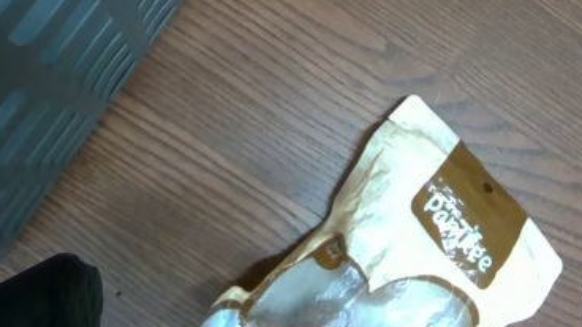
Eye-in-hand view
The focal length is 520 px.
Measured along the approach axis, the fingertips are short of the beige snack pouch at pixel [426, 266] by 15.2 centimetres.
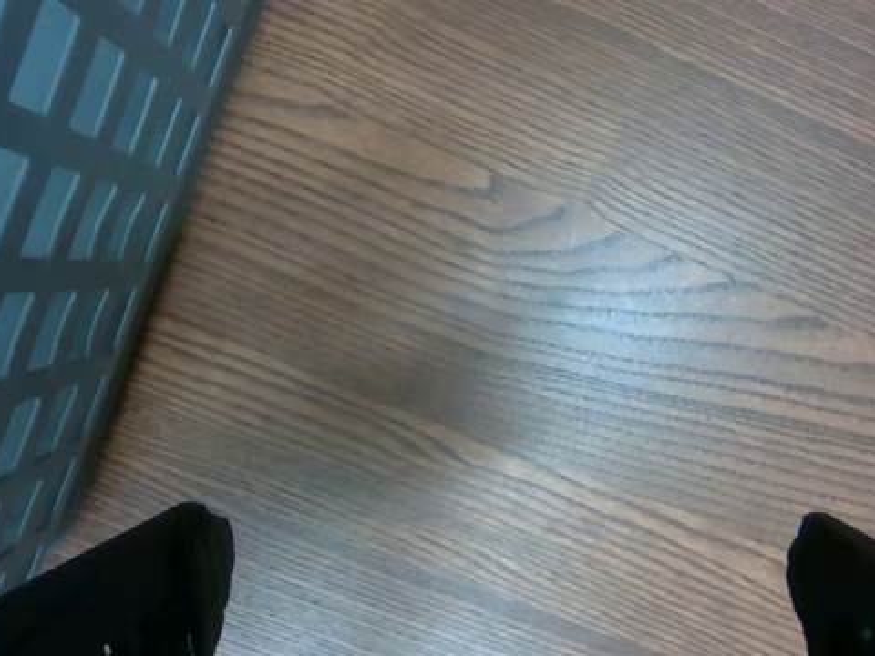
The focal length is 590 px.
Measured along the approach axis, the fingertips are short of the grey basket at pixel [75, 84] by 9.1 centimetres.
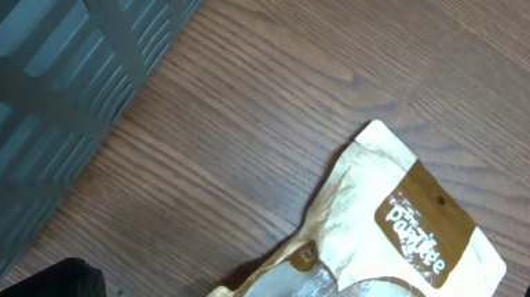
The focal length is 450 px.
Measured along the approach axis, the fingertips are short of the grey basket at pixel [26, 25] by 4.2 centimetres.
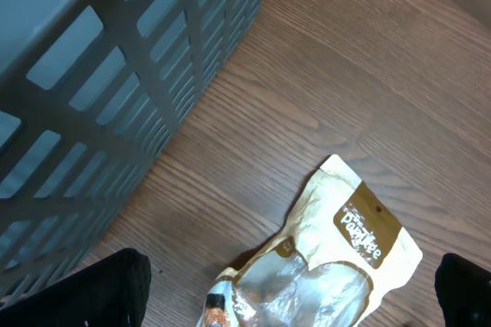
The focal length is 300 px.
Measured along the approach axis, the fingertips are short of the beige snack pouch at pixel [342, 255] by 15.2 centimetres.
